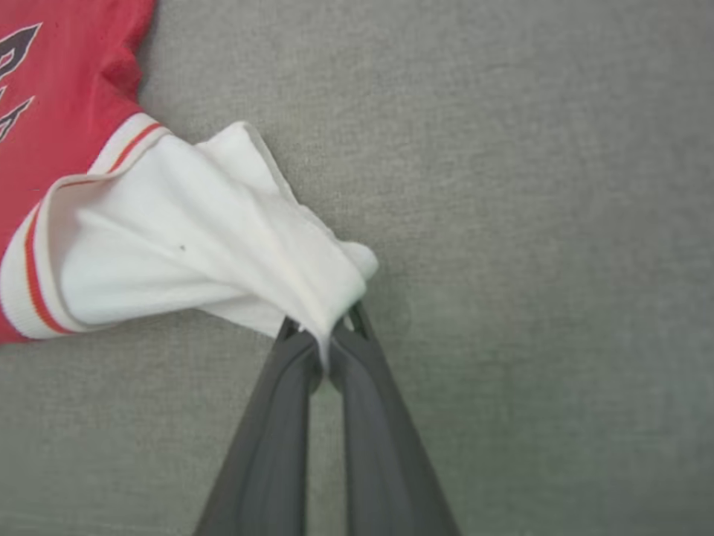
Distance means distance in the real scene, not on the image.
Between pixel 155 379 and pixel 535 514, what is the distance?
14.2 cm

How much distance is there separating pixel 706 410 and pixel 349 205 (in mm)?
127

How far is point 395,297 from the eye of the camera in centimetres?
13.0

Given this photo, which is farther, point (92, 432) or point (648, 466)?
point (92, 432)

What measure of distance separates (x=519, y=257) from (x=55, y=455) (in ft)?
0.665

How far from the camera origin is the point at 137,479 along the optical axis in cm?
13.3

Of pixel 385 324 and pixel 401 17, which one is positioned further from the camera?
pixel 401 17

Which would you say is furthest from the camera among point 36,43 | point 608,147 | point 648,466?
point 36,43

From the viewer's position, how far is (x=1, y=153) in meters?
0.165

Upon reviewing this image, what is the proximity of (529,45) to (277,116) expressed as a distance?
0.351 feet

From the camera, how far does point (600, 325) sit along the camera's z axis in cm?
12.0

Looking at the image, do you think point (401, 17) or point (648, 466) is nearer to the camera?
point (648, 466)

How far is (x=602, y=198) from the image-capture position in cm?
12.9

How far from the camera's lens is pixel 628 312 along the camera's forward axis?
0.391ft

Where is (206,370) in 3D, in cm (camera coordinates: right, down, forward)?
(-5.9, 4.0, 13.8)

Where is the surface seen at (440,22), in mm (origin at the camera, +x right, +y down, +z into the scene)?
(36, -107, 158)

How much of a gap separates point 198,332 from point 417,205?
0.099 metres

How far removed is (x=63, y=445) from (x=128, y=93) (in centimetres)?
16.8

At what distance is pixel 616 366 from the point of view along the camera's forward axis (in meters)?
0.116

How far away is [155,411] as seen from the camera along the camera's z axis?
139 mm

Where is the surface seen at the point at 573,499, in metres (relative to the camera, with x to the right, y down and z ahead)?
(0.063, 0.068, 0.110)

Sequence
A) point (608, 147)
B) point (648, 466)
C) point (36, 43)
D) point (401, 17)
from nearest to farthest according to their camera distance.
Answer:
point (648, 466), point (608, 147), point (401, 17), point (36, 43)

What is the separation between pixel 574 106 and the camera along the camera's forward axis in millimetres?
138
